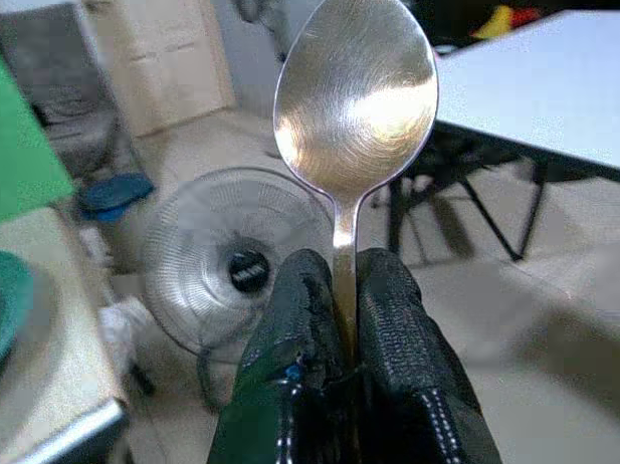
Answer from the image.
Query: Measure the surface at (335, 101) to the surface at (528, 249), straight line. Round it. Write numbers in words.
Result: one hundred twenty-five centimetres
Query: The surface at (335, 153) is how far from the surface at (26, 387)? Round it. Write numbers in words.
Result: twenty-six centimetres
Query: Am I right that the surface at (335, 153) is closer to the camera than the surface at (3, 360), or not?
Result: yes
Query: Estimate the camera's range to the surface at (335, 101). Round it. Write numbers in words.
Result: twelve centimetres
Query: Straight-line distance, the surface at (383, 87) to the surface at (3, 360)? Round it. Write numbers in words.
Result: thirty-one centimetres
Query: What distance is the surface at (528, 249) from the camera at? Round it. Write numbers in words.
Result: one hundred nineteen centimetres
